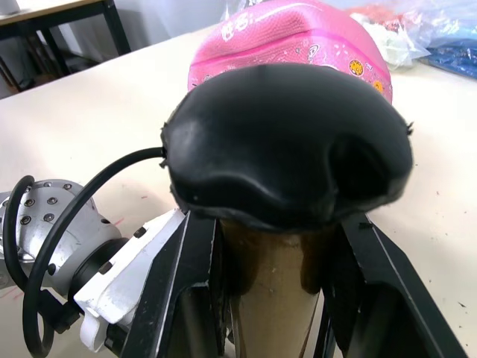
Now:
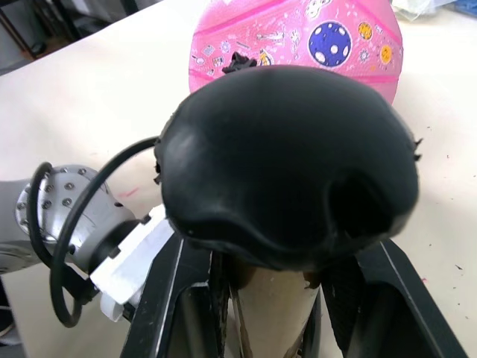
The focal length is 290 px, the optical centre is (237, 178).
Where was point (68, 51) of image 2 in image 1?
[59, 83]
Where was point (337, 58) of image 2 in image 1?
hidden
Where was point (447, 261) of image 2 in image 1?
[450, 297]
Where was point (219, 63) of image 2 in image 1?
hidden
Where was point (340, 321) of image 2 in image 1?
on the gripper
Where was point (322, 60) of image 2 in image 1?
hidden
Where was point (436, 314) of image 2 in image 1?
on the gripper
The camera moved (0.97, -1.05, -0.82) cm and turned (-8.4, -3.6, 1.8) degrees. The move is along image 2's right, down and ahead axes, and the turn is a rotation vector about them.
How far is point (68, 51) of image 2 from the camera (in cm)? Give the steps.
Same point in image 1: (59, 83)
Lens distortion: small
Without the rotation = (59, 83) rotated by (8.4, 3.6, -1.8) degrees = (70, 43)
Shift in y = 43 - 51 = -8 px, too small to triangulate
Estimated depth ~ 64.4 cm
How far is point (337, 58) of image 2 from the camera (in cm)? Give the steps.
Same point in image 1: hidden, so can't triangulate
Estimated depth ~ 16.9 cm
